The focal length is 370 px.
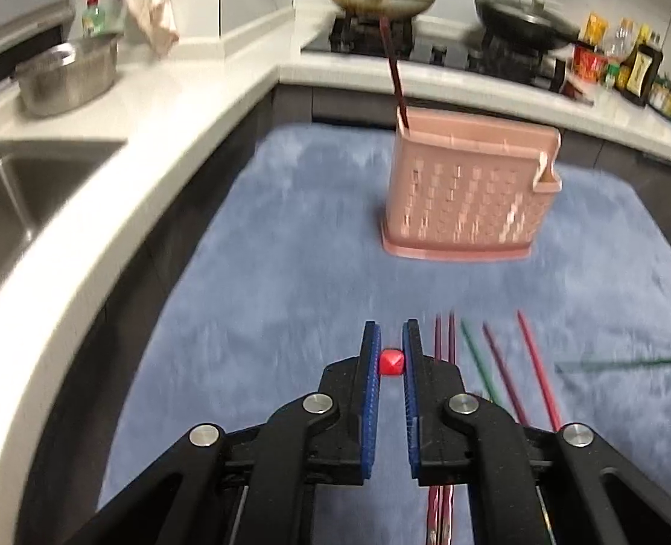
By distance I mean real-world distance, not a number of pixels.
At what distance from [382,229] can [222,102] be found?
0.350 m

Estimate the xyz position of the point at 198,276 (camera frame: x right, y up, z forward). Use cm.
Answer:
(-14.8, -0.6, 38.4)

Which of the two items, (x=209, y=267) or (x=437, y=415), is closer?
(x=437, y=415)

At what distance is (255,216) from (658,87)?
4.458 feet

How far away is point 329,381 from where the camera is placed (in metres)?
0.091

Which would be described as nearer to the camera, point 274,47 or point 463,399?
point 463,399

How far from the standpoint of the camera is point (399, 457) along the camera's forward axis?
0.871 feet

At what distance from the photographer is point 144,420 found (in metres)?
0.276

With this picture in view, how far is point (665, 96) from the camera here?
30.31 inches

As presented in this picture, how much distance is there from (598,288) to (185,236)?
562 millimetres

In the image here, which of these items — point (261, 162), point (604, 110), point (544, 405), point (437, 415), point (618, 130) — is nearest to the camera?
point (437, 415)

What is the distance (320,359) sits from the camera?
0.326m

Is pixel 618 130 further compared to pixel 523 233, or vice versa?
pixel 618 130

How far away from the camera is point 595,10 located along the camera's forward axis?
2.715 feet

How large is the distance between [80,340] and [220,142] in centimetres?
38.1

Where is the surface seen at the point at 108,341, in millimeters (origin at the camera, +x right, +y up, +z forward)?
(-242, -78, 336)

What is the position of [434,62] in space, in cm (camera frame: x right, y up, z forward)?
(22.5, 49.8, 75.8)

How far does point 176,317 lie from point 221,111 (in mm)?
336

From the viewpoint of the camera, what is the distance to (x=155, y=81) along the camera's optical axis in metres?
0.630

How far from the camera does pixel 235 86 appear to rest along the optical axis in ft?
1.959

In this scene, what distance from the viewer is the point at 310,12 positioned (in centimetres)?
107.8

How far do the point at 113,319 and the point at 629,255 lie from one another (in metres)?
0.670

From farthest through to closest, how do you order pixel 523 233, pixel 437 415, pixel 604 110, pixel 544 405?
pixel 604 110, pixel 523 233, pixel 544 405, pixel 437 415
